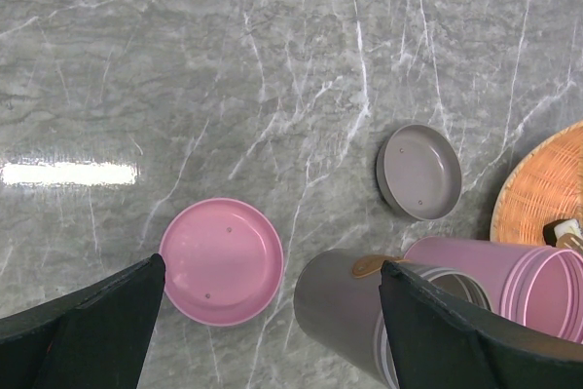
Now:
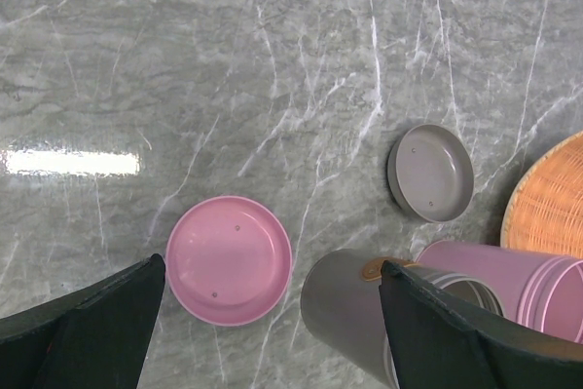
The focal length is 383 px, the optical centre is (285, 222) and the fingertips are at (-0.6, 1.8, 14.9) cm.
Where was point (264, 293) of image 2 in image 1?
[256, 294]
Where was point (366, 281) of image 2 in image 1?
[356, 278]
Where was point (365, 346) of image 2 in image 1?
[359, 345]
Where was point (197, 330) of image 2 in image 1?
[191, 332]
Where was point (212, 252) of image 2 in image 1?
[205, 254]
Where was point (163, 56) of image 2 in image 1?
[153, 63]
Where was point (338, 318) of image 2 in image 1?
[330, 316]
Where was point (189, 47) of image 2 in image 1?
[178, 54]
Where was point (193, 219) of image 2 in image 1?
[185, 222]
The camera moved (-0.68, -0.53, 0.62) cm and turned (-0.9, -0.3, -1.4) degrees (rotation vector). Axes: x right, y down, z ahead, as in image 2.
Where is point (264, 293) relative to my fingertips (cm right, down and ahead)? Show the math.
In image 1: (256, 294)
Lens distortion: small
Corrected for the turn = (256, 294) rotated by (0.9, 0.3, 1.4) degrees = (256, 287)
Disparity in x = 256 − 264 = -8 px, too small to triangulate
Depth ≈ 35.5 cm
Right of the camera = (x − centre x) × depth ÷ focal length = (264 − 285) × 35.5 ÷ 383 = -1.9 cm
Down from the camera = (y − centre y) × depth ÷ focal length = (293 − 222) × 35.5 ÷ 383 = 6.6 cm
From the fingertips = (right, down, depth) − fingertips = (-1.9, 6.6, 35.5) − (-0.6, 1.8, 14.9) = (-1.3, 4.8, 20.6) cm
Between the fingers? no
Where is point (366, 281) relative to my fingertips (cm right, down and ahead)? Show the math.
In image 1: (356, 278)
Lens distortion: small
Corrected for the turn = (356, 278) rotated by (0.9, 0.3, 1.4) degrees = (357, 274)
Disparity in x = 357 − 366 = -9 px, too small to triangulate
Depth ≈ 31.7 cm
Right of the camera = (x − centre x) × depth ÷ focal length = (366 − 285) × 31.7 ÷ 383 = 6.7 cm
Down from the camera = (y − centre y) × depth ÷ focal length = (281 − 222) × 31.7 ÷ 383 = 4.9 cm
From the fingertips = (right, down, depth) − fingertips = (6.7, 4.9, 31.7) − (-0.6, 1.8, 14.9) = (7.3, 3.1, 16.8) cm
Between the fingers? no
